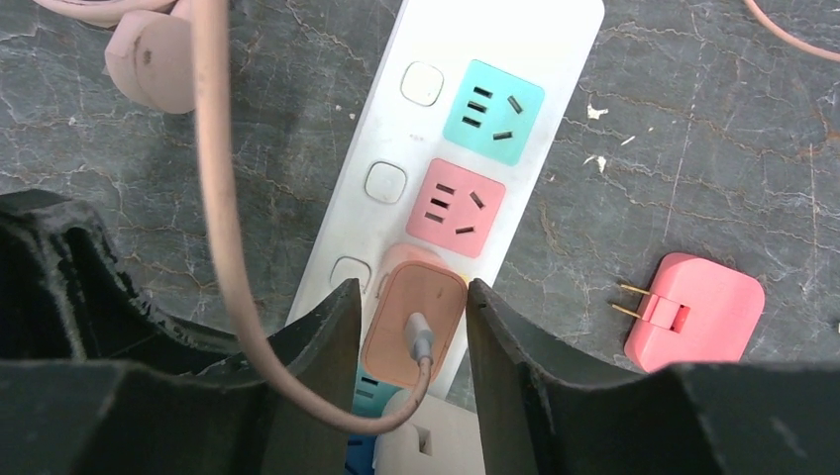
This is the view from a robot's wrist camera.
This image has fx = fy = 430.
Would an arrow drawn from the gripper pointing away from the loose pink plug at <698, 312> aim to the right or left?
left
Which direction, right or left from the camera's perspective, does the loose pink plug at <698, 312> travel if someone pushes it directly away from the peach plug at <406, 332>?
right
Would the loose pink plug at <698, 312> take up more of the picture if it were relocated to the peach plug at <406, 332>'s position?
yes
